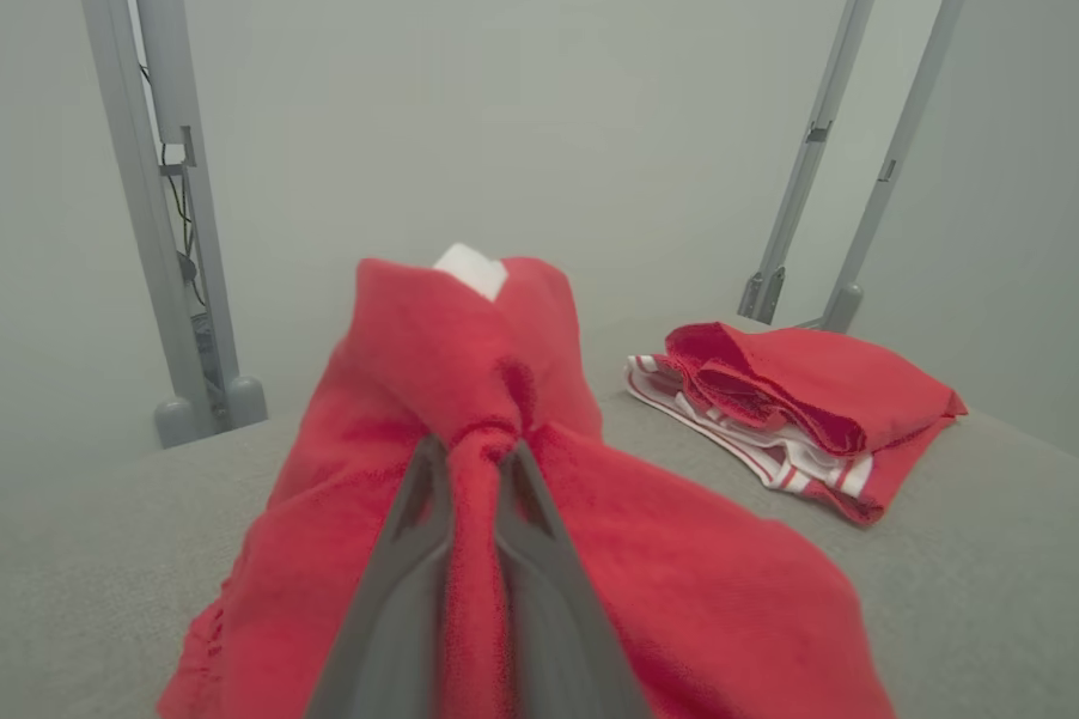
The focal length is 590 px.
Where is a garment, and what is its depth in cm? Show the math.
Pixel: (824, 410)
Edge pixels: (686, 327), (909, 470)
Apparent span = sqrt((909 - 686)^2 + (470 - 327)^2) = 265 px
Real span ≈ 15.9 cm
Distance = focal length * real span / apparent span = 590 * 15.9 / 265 = 35.4 cm
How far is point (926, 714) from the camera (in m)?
0.22
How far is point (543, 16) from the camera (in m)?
0.62
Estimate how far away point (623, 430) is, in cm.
37.3
